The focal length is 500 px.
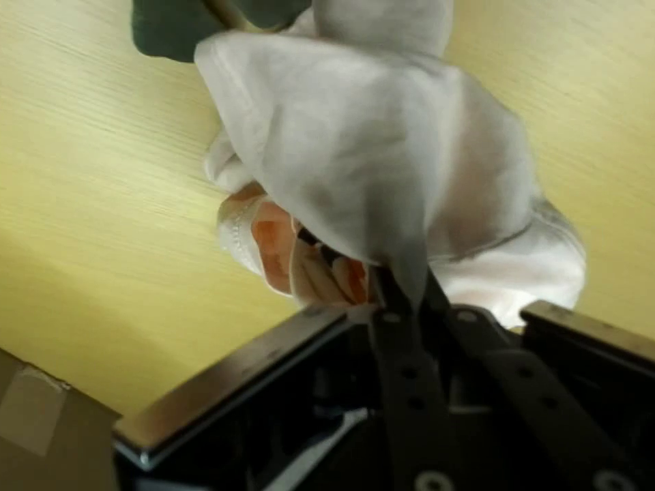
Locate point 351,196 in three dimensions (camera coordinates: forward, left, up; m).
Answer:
(0.175, -0.008, 0.017)

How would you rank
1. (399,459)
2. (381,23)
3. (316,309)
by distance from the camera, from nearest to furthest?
(399,459)
(316,309)
(381,23)

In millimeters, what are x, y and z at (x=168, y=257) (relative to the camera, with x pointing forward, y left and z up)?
(465, 148, -11)

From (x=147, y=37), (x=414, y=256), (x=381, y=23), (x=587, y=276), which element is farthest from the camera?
(x=587, y=276)

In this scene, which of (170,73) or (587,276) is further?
(587,276)

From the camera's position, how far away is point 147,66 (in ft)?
1.134

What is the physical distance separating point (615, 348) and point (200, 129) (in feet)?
1.087

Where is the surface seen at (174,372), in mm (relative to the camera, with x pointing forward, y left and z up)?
(589, 181, -150)

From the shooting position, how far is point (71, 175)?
40.1 cm

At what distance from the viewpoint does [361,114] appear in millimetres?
174

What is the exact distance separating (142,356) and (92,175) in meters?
0.246

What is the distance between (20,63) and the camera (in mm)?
339

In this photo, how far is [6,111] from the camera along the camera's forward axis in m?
0.362

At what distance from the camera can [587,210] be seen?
459 mm

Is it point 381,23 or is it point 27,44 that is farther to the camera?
point 27,44

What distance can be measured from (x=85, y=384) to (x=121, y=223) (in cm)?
27.0

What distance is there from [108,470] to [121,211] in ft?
1.258

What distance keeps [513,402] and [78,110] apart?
0.371m

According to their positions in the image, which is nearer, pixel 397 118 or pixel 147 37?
pixel 397 118

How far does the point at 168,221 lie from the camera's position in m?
0.437

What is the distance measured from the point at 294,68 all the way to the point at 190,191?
0.863 ft

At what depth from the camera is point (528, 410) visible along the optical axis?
0.088 metres

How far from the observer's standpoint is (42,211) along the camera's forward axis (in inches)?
16.66
